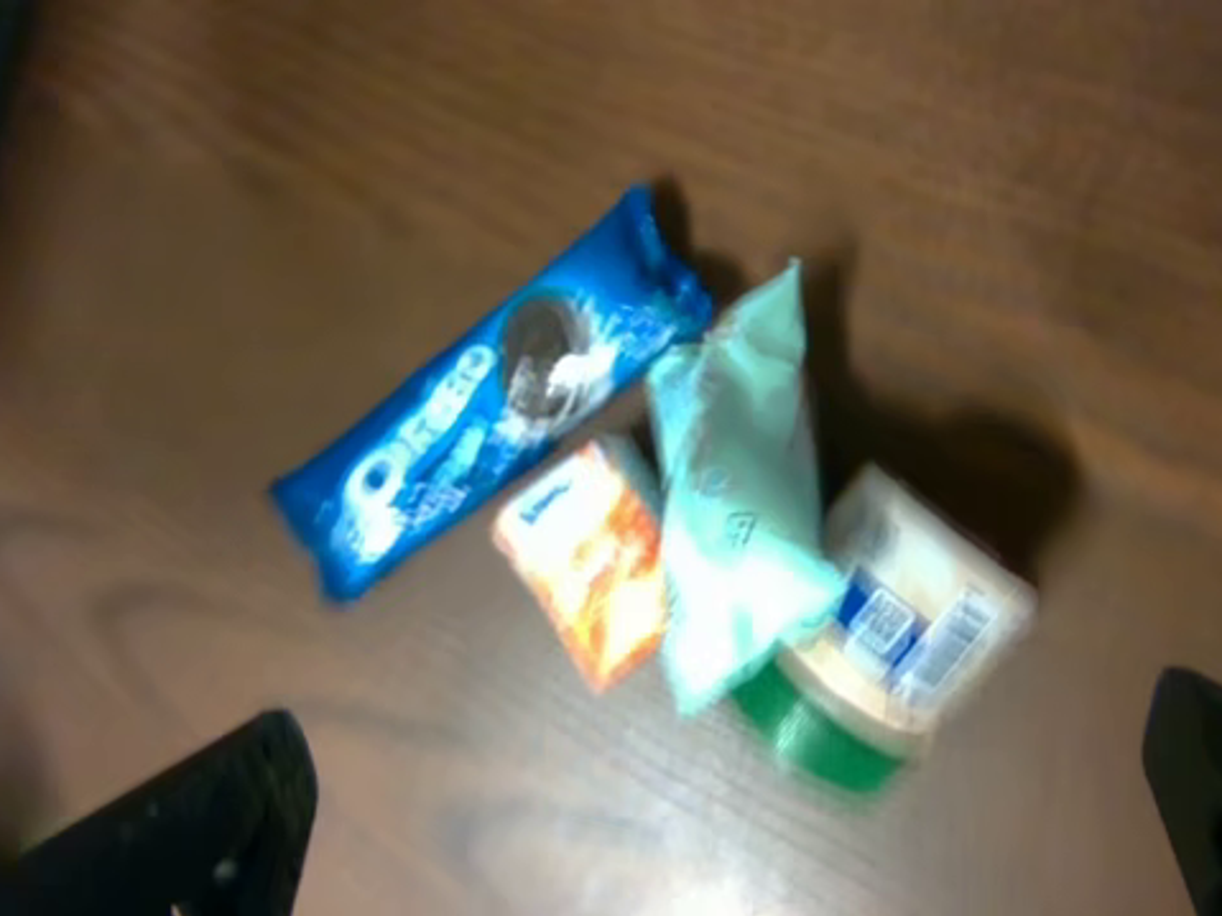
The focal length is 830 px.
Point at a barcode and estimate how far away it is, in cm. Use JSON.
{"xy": [957, 628], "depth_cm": 22.6}
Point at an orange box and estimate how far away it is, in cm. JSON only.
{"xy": [577, 524], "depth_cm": 29.3}
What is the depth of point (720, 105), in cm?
30.4
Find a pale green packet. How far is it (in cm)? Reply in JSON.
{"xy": [753, 583], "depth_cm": 22.6}
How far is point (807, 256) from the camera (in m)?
0.295
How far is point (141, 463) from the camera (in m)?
0.386
